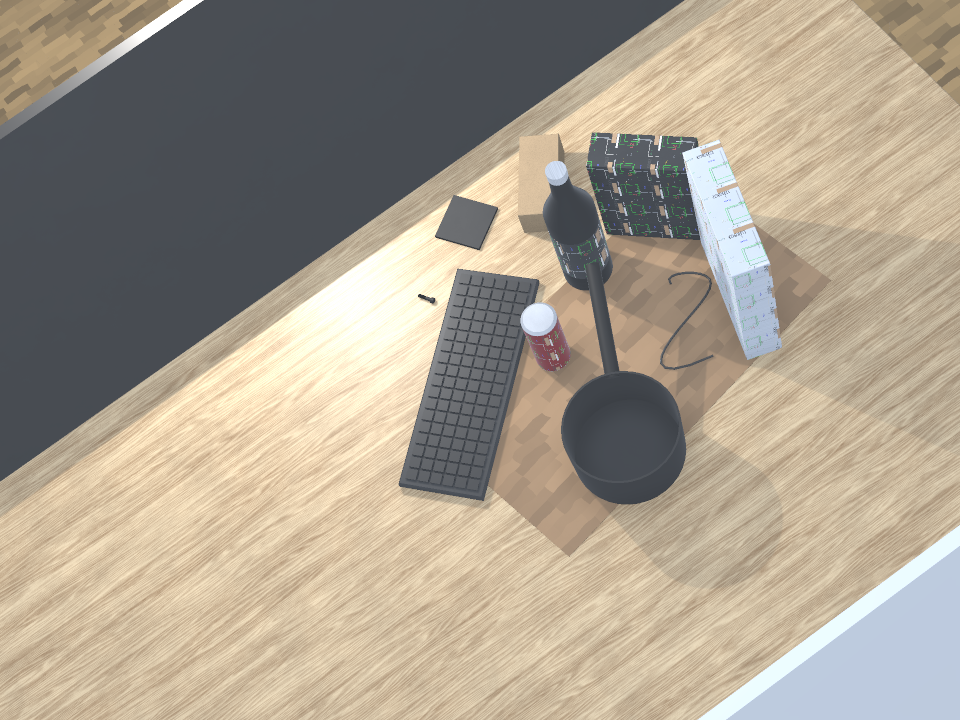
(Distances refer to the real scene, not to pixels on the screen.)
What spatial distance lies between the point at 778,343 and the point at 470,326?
463mm

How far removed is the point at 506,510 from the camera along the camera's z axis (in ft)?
9.181

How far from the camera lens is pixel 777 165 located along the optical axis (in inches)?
115.76

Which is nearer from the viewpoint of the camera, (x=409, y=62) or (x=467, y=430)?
(x=467, y=430)

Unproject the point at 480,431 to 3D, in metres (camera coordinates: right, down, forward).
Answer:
(0.001, 0.105, 2.842)

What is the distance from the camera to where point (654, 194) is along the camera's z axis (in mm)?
2804

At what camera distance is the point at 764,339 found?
2772 millimetres

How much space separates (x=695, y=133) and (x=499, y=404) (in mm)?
535

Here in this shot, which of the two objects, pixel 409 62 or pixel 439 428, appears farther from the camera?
pixel 409 62

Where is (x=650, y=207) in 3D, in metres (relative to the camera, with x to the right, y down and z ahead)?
(0.251, -0.225, 2.843)

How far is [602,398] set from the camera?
280.6 centimetres

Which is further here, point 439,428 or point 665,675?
point 439,428

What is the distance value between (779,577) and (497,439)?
459mm

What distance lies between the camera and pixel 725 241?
259.6 cm

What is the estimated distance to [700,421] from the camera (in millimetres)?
2795

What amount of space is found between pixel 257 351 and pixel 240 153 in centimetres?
31.1

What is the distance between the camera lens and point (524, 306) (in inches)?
114.53
